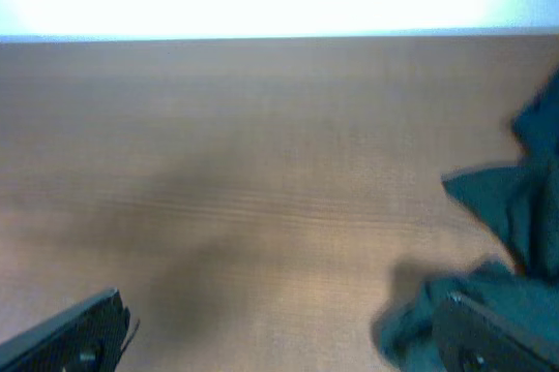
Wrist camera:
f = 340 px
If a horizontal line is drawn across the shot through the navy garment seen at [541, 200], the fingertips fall below it.
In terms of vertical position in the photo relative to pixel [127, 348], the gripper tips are further up.
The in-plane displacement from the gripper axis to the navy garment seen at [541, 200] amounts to 25.6 cm to the right and 7.9 cm down.
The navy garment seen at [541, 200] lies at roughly 32.7 cm from the camera.
